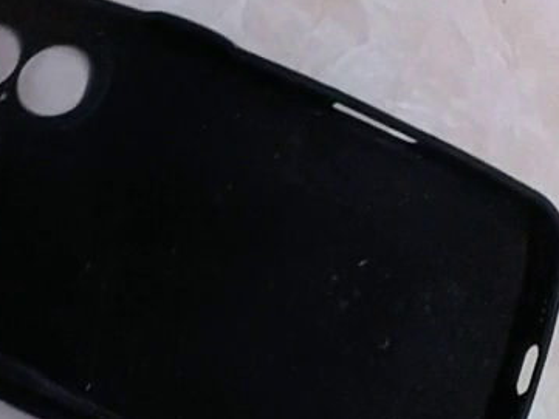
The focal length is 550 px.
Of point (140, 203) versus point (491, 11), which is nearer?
point (140, 203)

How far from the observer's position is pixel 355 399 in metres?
0.106

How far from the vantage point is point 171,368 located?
0.325ft

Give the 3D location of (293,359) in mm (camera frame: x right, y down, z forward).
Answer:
(3, 29, 104)

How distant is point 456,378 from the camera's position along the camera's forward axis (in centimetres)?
11.2

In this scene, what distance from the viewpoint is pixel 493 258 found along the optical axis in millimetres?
119

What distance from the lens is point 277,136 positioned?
0.369 feet

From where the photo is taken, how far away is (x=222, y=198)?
0.107 meters

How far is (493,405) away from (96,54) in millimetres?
116

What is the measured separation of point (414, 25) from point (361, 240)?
56 mm

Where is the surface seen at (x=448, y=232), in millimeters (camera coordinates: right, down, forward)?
(37, 5, 117)

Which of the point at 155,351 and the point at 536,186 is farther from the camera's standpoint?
the point at 536,186

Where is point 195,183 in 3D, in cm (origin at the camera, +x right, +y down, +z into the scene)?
(-1.6, -0.5, 10.7)

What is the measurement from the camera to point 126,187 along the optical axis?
0.103m

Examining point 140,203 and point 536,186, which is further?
point 536,186

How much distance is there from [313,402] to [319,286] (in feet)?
0.077

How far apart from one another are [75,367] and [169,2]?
7.9 centimetres

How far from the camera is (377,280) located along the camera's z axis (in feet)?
0.365

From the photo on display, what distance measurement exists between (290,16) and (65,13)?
50 mm

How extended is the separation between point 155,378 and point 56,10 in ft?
0.263

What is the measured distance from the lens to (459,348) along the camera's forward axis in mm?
113
